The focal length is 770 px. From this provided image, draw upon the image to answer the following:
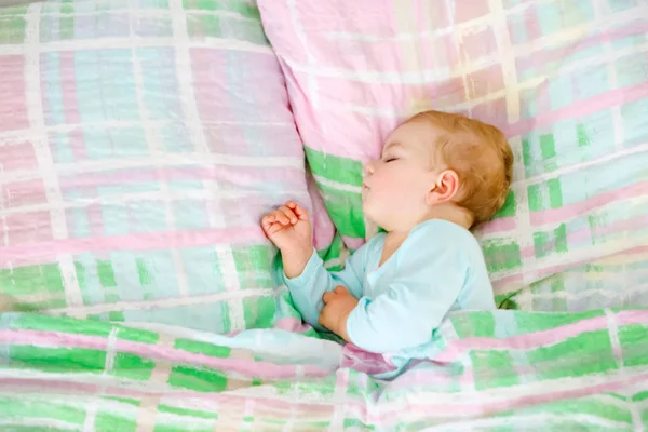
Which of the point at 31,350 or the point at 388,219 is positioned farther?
the point at 388,219

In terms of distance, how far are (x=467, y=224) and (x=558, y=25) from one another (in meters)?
0.39

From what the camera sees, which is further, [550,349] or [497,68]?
[497,68]

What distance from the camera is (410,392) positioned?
1.08m

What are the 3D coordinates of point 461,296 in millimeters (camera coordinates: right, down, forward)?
(218, 128, 1224)

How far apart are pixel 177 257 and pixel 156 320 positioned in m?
0.10

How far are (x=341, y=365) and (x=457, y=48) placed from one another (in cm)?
60

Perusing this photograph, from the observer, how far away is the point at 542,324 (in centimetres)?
115

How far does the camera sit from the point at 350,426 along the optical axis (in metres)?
1.07

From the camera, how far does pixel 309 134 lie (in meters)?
1.38

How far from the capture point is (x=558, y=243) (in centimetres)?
131

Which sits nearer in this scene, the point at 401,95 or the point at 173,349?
the point at 173,349

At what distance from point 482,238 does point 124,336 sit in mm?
629

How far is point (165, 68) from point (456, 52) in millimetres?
512

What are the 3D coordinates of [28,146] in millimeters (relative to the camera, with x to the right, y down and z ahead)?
(-457, -108, 1194)

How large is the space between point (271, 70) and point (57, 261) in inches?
19.6

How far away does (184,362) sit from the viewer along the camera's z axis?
113 centimetres

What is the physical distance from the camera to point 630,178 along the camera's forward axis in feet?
4.26

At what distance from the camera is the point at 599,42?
1350 mm

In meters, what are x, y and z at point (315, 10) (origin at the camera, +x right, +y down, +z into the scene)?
(-0.01, -0.37, 1.38)

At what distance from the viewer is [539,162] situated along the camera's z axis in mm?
1344
